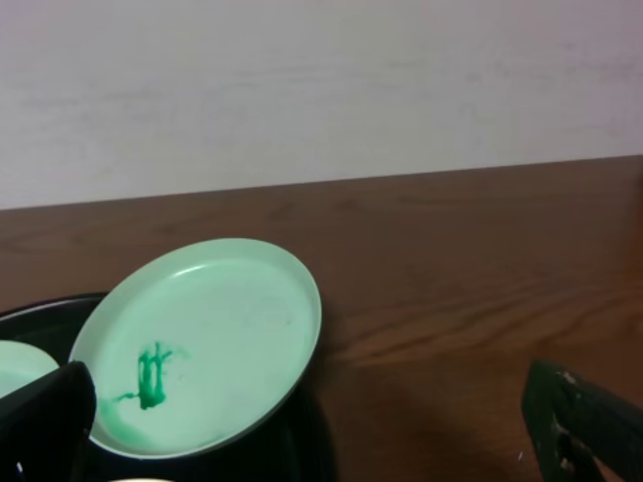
Looking at the back mint plate at x=209, y=334 and pixel x=398, y=222, what sits nearer the lens is the back mint plate at x=209, y=334.
The distance between the lens and pixel x=334, y=30 is 52.8 cm.
Of pixel x=540, y=296 and pixel x=59, y=398, the more remote from the camera is pixel x=540, y=296.
The camera sees pixel x=505, y=209 at a depth of 54.1 cm.
The camera is separated from pixel x=173, y=110 by 55.4 cm.
The camera is separated from pixel x=307, y=450 by 26.0 cm.
